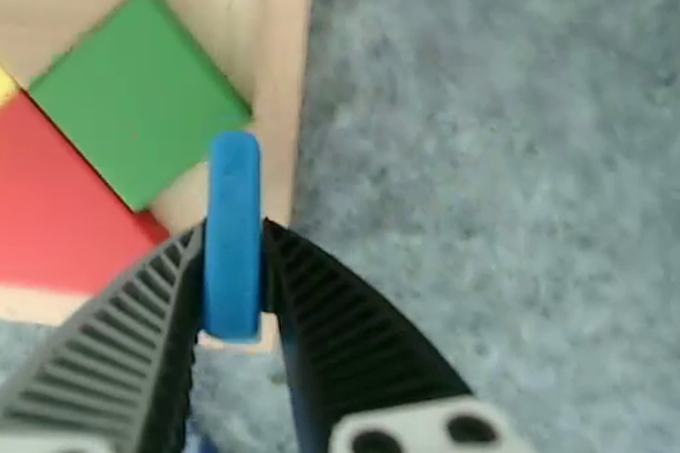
Prompt: After trading the spots of the red triangle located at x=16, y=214 and the green square, which way would the red triangle have moved in the picture, left or right?
Response: right

Prompt: If a divider were set up midway between the red triangle and the green square, which compartment would the red triangle end up in, from the camera's view: left or right?
Response: left

